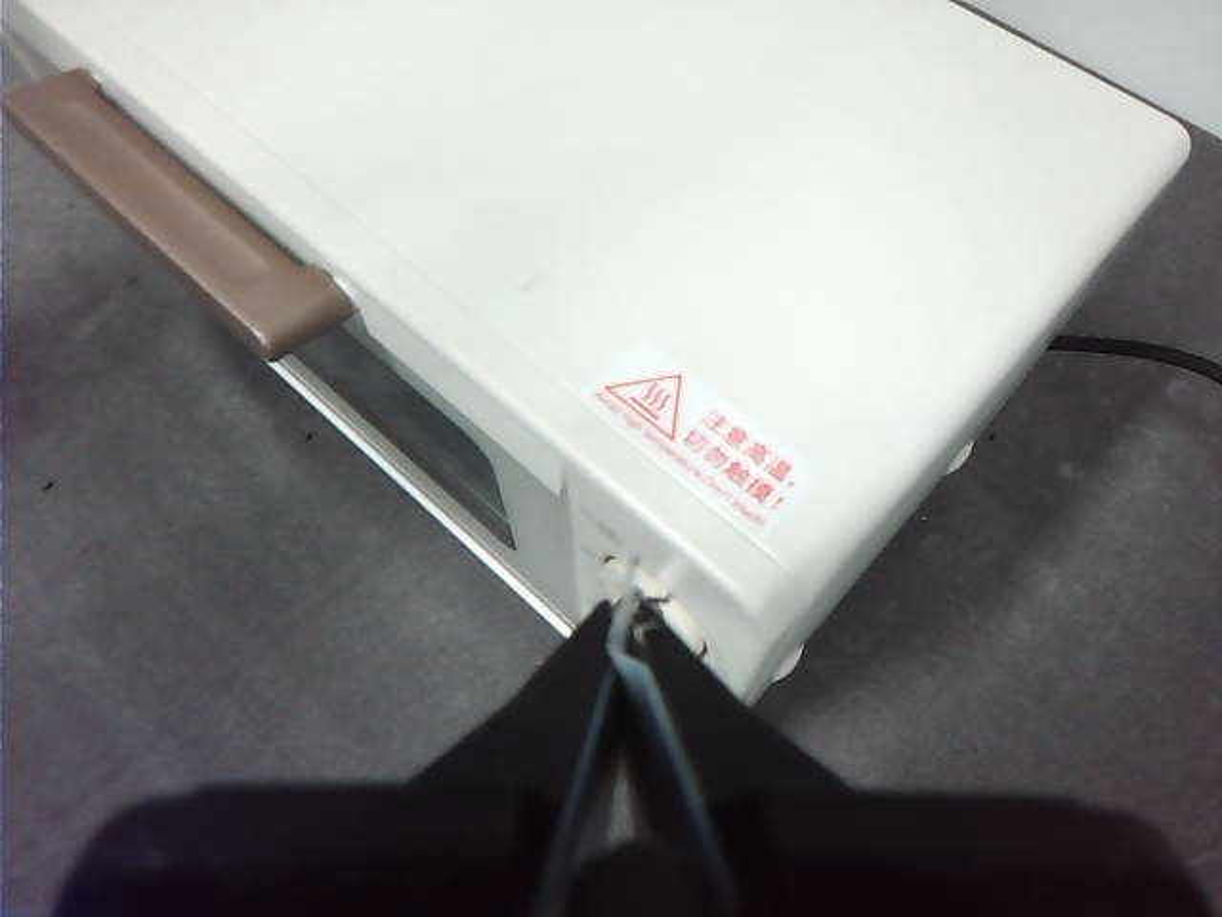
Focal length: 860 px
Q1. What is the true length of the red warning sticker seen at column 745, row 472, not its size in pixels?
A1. Looks like 51 millimetres.

